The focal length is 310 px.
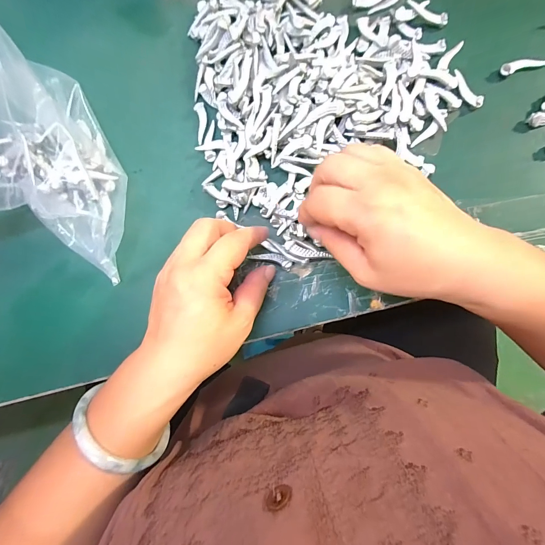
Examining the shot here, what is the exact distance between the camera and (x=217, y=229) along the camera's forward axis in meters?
0.223

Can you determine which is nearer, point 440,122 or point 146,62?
point 440,122

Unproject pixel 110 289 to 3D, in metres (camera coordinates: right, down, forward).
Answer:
(-0.145, 0.015, 0.275)

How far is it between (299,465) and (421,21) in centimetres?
36.4

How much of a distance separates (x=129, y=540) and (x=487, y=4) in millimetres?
466

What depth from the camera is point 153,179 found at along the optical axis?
0.934ft

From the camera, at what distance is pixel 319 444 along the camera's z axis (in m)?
0.175

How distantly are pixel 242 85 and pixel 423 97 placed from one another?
15.4cm

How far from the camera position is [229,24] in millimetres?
281

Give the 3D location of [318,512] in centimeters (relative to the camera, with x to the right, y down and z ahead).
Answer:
(2.2, 11.3, 14.5)

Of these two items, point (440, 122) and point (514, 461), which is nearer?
point (514, 461)

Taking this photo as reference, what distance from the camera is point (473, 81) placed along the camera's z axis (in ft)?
0.869

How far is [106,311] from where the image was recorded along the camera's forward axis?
0.901ft

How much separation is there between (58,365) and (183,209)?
17.4 cm

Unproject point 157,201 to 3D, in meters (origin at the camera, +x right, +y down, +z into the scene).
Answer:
(-0.104, -0.064, 0.279)

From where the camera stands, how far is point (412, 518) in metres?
0.136

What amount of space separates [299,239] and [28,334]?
10.04 inches

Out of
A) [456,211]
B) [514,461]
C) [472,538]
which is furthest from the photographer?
[456,211]

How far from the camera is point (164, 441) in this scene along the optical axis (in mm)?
230

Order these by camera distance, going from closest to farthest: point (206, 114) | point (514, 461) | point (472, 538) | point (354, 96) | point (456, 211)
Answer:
point (472, 538) < point (514, 461) < point (456, 211) < point (354, 96) < point (206, 114)

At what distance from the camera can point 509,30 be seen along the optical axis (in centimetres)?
27.0

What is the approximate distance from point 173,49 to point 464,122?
0.278 metres
